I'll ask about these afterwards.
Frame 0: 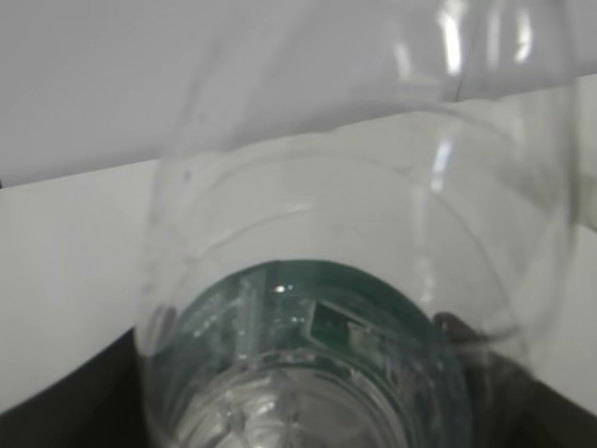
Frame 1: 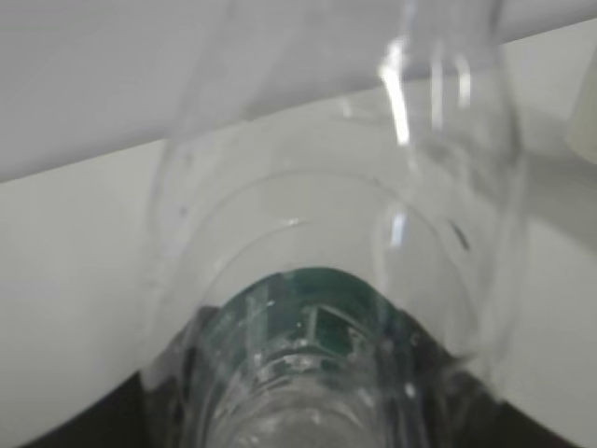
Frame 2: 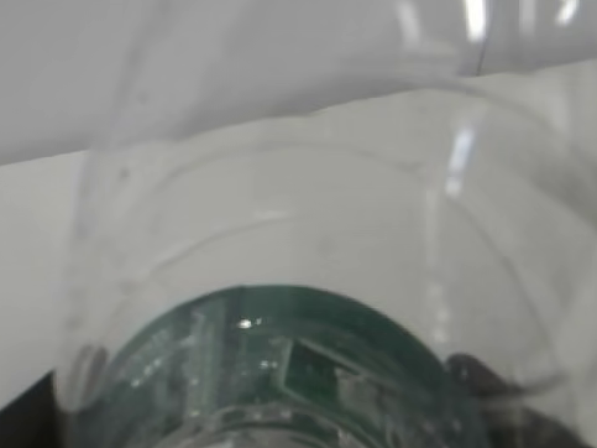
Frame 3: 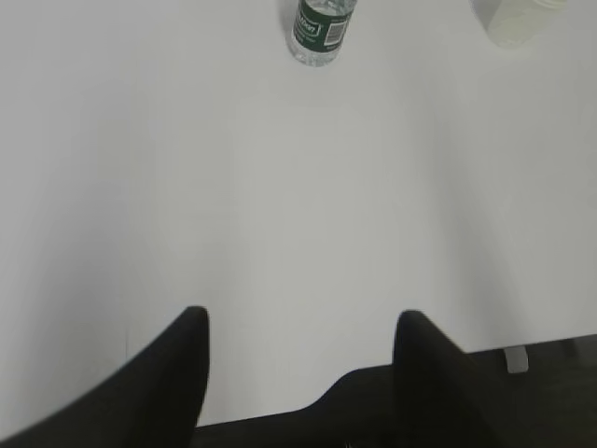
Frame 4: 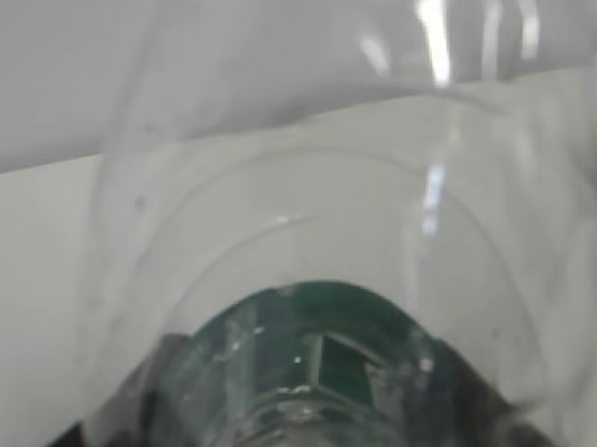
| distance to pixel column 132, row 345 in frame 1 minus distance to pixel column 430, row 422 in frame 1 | 11.4 centimetres |
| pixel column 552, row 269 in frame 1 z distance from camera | 25.1 centimetres |
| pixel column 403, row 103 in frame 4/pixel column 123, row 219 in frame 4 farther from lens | pixel column 403, row 103 in frame 4 |
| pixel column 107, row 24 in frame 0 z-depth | 23.5 centimetres |
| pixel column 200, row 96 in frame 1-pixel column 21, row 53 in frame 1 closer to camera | pixel column 21, row 53 in frame 1 |
